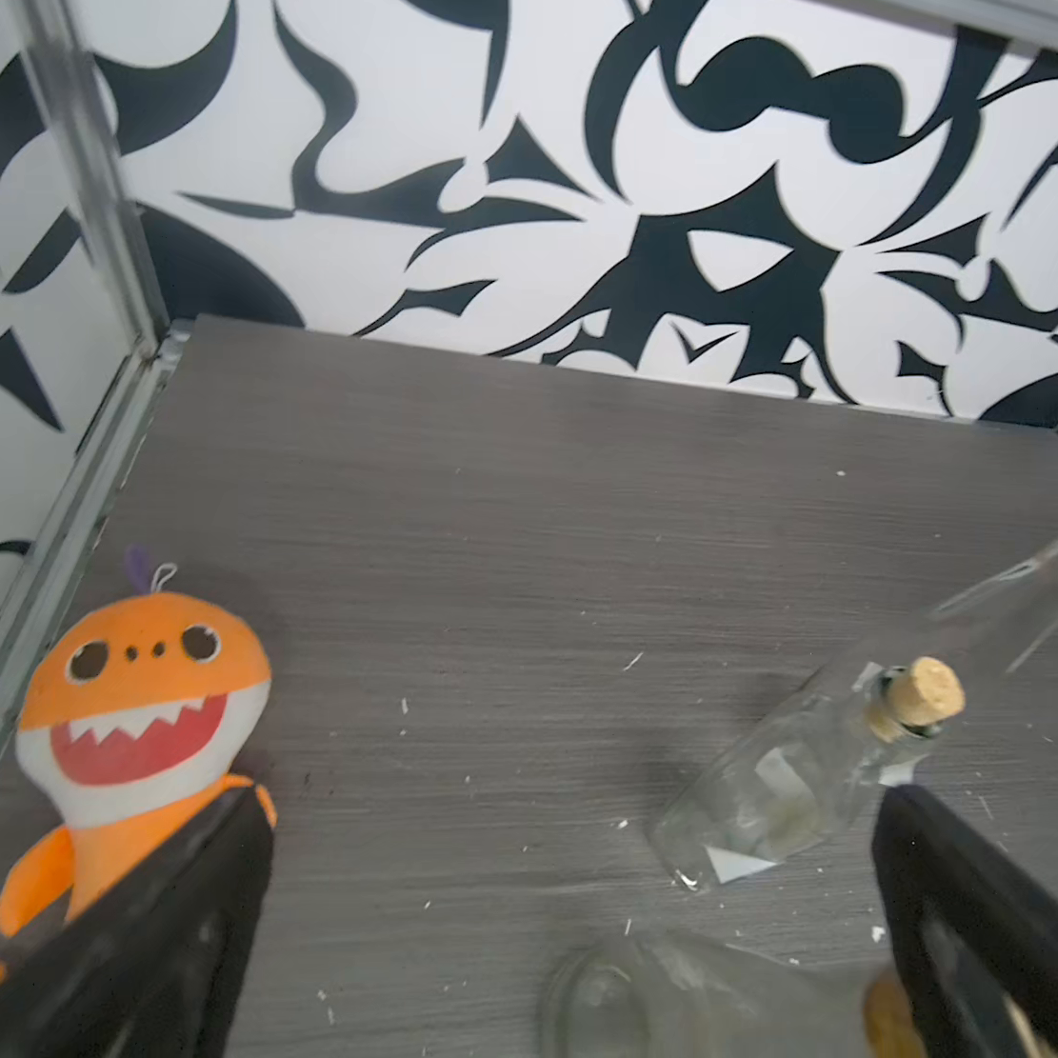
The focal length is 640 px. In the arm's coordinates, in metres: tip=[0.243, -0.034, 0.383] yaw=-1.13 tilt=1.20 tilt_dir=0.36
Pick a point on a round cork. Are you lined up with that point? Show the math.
Round cork: pixel (927, 698)
Where the gripper would land if lowered vertically: (427, 1003)
Gap right in the image ~ 0.170 m
Gap up in the image ~ 0.077 m
Image right, in the arm's axes = (cos(yaw), sin(yaw)) = (cos(-1.13), sin(-1.13)) = (0.427, -0.904)
Image up, in the arm's axes = (-sin(yaw), cos(yaw)) = (0.904, 0.427)
Move = gap right * image right + gap up * image up = 0.170 * (0.427, -0.904) + 0.077 * (0.904, 0.427) = (0.142, -0.121) m
Goal = tip + move = (0.243, -0.034) + (0.142, -0.121) = (0.385, -0.155) m
Distance to move = sqrt(0.142**2 + (-0.121)**2) = 0.187 m
Lined up (within 0.02 m)? 0.187 >= 0.02, so no
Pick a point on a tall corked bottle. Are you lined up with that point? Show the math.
Tall corked bottle: pixel (793, 782)
Where the gripper would land if lowered vertically: (427, 1003)
Gap right in the image ~ 0.158 m
Gap up in the image ~ 0.072 m
Image right, in the arm's axes = (cos(yaw), sin(yaw)) = (cos(-1.13), sin(-1.13)) = (0.427, -0.904)
Image up, in the arm's axes = (-sin(yaw), cos(yaw)) = (0.904, 0.427)
Move = gap right * image right + gap up * image up = 0.158 * (0.427, -0.904) + 0.072 * (0.904, 0.427) = (0.133, -0.112) m
Goal = tip + move = (0.243, -0.034) + (0.133, -0.112) = (0.376, -0.146) m
Distance to move = sqrt(0.133**2 + (-0.112)**2) = 0.174 m
Lined up (within 0.02 m)? 0.174 >= 0.02, so no
